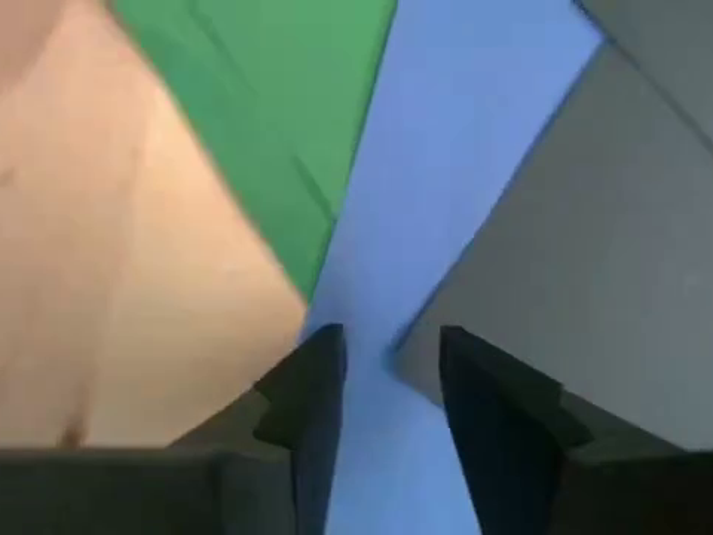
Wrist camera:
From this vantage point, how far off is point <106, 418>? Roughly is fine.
9 centimetres.

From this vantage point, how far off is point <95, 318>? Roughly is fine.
8 centimetres.

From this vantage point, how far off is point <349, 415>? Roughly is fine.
11 centimetres.

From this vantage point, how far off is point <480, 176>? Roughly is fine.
12 centimetres.

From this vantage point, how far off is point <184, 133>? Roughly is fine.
9 centimetres.

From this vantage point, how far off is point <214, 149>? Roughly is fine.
9 centimetres.

